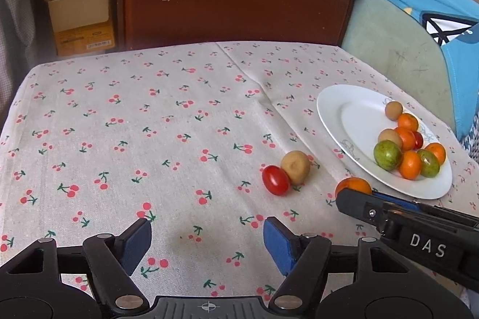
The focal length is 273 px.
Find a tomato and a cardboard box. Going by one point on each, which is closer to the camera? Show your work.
Tomato: pixel (276, 180), depth ≈ 20.5 cm
Cardboard box: pixel (78, 11), depth ≈ 42.3 cm
Compare the depths: 20.5 < 42.3
Closer: tomato
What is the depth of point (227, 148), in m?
0.243
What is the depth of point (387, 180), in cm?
21.5
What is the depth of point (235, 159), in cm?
23.5
